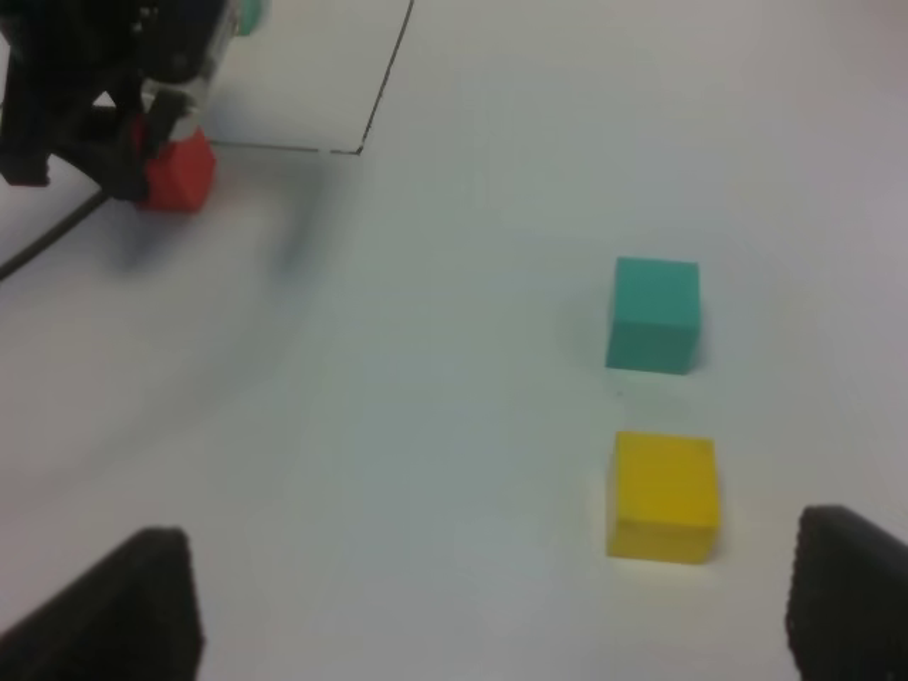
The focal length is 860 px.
more distant of the teal cube at pixel 654,314 / the yellow cube at pixel 663,497: the teal cube
